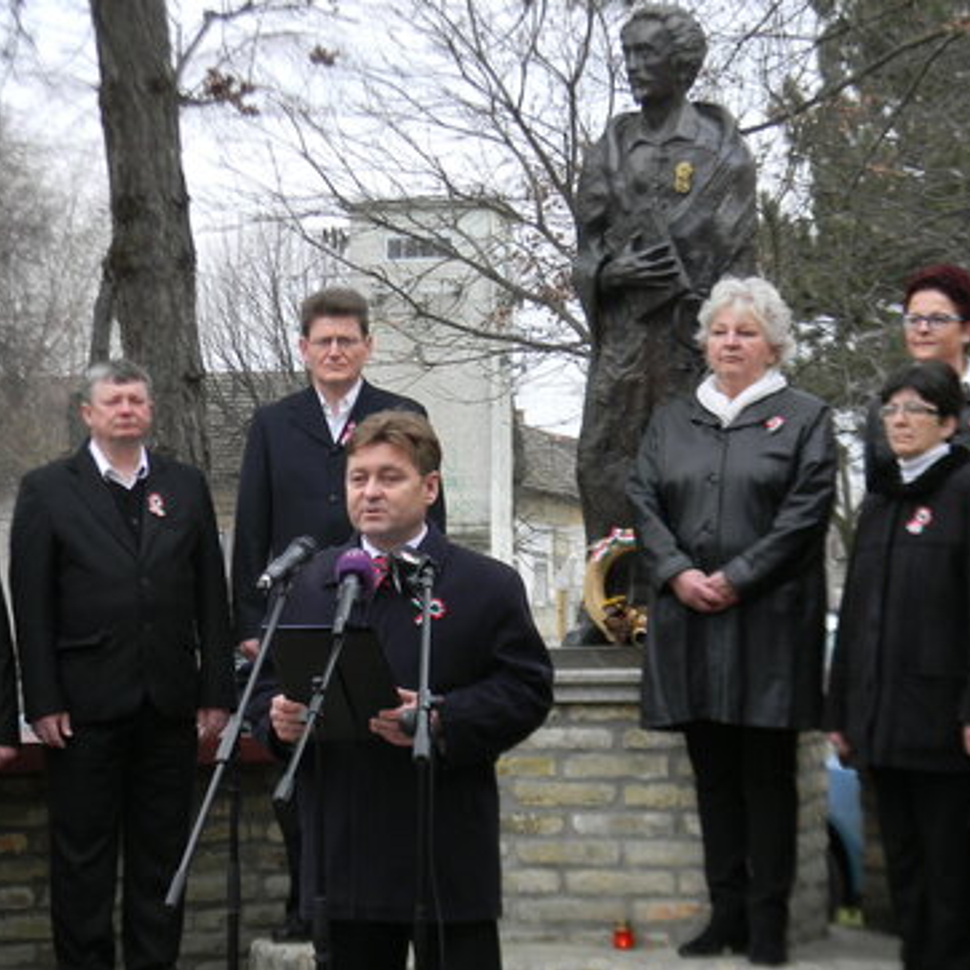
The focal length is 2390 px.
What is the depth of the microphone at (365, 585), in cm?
516.4
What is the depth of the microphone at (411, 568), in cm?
552.0
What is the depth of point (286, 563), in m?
5.246
